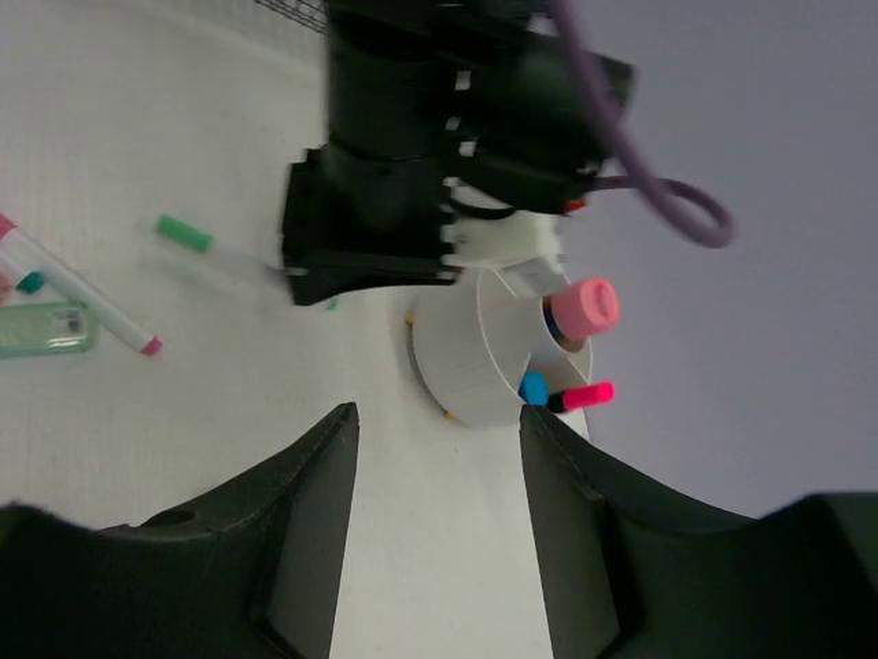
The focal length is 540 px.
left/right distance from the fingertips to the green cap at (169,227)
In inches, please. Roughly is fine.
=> To be in line with the green cap at (169,227), the fingertips should slide 7 inches left.
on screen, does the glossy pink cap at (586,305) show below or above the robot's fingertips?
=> In the photo, the glossy pink cap at (586,305) is above the robot's fingertips.
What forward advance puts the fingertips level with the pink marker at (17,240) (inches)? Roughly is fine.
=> The fingertips would draw even with the pink marker at (17,240) after a forward move of 6 inches.
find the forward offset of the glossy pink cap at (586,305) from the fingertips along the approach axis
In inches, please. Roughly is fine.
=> Along where the gripper points, the separation between its tips and the glossy pink cap at (586,305) is 7 inches.
